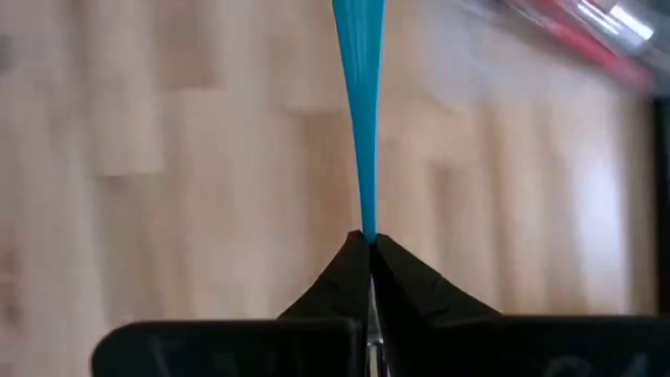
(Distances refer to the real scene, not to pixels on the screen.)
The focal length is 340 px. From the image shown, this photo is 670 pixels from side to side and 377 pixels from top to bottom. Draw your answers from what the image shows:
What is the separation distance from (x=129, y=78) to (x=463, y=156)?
229 mm

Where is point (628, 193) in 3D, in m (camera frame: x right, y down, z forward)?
(0.230, 0.003, 0.270)

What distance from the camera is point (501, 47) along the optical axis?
0.814 feet

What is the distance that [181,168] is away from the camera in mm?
219

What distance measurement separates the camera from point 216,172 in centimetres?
22.2

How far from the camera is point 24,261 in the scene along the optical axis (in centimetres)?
20.7

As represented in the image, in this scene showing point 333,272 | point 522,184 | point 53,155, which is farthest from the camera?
point 522,184

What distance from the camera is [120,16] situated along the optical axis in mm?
208

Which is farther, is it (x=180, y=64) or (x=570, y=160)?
(x=570, y=160)

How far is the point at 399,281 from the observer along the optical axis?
73 mm

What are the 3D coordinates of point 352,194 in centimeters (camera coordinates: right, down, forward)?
(0.8, 0.3, 23.7)

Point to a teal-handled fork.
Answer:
(359, 105)

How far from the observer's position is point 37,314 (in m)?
0.209

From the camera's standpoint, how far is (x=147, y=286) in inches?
8.61

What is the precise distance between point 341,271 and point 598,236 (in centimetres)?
27.9

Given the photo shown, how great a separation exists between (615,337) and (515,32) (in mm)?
270

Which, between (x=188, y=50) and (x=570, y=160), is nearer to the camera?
(x=188, y=50)

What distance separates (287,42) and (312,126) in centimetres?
5.7
